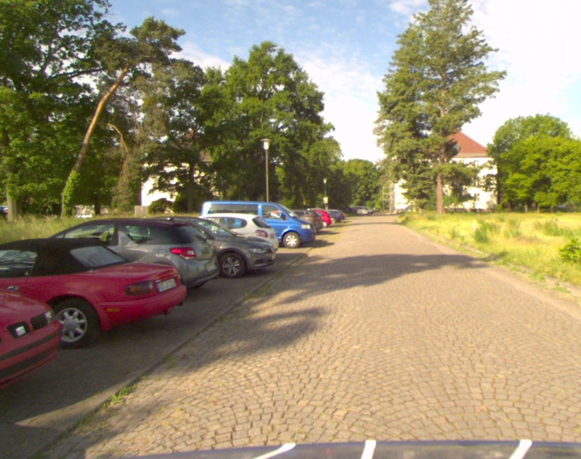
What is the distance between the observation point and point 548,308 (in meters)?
7.09

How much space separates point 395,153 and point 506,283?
50.7 metres

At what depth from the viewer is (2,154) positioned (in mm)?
43660

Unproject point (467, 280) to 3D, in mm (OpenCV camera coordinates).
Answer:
(4147, 1182, 10067)

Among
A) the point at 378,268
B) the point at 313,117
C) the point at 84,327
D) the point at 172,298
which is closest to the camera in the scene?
the point at 84,327

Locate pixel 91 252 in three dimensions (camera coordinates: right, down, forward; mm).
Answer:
(-2595, 307, 6882)

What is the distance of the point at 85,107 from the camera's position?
170ft

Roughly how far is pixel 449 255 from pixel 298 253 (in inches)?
226

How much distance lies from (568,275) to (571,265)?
0.63 meters

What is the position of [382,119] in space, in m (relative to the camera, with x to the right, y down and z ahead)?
(13.12, -15.15, 61.52)

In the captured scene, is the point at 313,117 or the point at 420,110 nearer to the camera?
the point at 420,110

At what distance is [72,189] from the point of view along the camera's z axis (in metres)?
44.0

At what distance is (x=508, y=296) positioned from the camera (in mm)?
8123

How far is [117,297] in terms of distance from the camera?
580 cm

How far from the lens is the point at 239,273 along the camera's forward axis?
36.4ft

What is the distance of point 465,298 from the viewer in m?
8.02

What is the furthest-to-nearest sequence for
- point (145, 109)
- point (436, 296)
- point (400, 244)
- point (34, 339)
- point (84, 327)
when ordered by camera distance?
point (145, 109)
point (400, 244)
point (436, 296)
point (84, 327)
point (34, 339)

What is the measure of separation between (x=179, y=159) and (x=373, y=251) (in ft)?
146

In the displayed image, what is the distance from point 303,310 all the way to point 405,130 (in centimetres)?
5353

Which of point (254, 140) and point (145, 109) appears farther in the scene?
point (254, 140)

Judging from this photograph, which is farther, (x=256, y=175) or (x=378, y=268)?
(x=256, y=175)

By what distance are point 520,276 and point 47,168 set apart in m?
42.8

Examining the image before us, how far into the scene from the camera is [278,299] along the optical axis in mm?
9062
